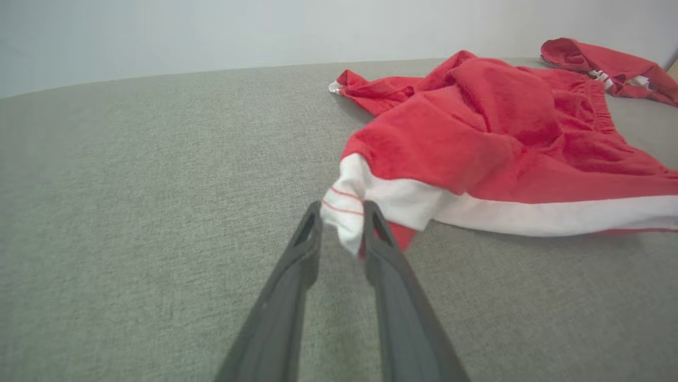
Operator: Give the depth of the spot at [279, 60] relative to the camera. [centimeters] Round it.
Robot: 52 cm
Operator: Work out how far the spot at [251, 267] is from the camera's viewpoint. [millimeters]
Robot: 145 mm
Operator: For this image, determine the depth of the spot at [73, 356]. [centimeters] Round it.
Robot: 11 cm
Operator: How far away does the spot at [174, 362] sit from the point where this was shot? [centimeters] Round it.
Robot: 11 cm
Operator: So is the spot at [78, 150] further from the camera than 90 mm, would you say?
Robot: Yes
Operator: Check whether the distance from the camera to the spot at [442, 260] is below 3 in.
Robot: No
